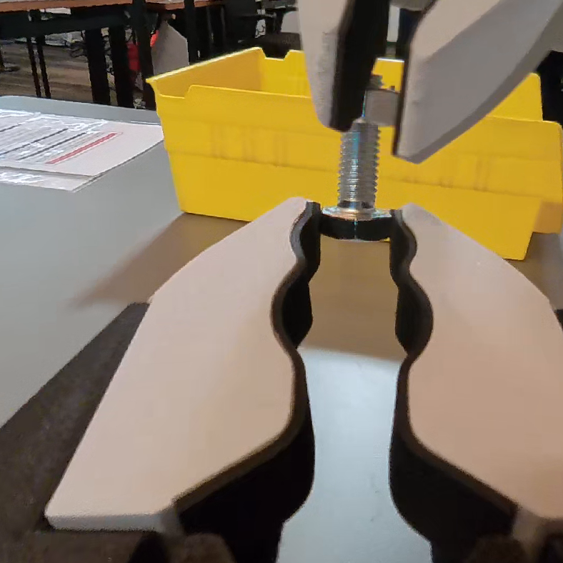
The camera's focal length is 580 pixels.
<question>Need depth of the point at (190, 296) from the camera. Give it in millimeters. Just the number.</question>
<answer>99</answer>
<question>Please identify which of the point at (348, 206) and the point at (266, 389) is nearest the camera.</question>
<answer>point at (266, 389)</answer>
<question>Any idea how far the point at (190, 296) is from the point at (430, 8) in millimeters? Just the number.</question>
<answer>64</answer>
<question>I'd like to know which is nearer the camera: the point at (86, 163) or the point at (430, 8).</question>
<answer>point at (430, 8)</answer>
